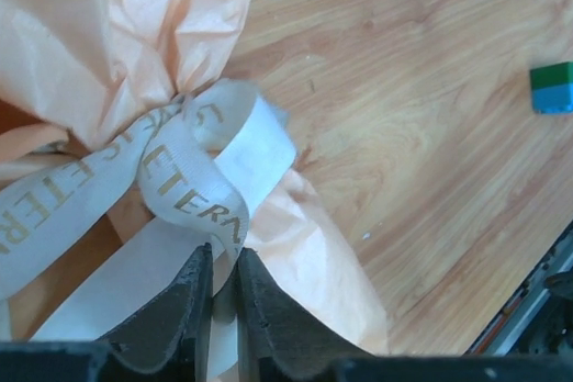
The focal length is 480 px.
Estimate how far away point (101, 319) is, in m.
0.174
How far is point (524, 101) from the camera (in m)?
0.430
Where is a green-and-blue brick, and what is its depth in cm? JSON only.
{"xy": [564, 81], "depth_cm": 41.6}
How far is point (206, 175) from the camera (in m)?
0.143
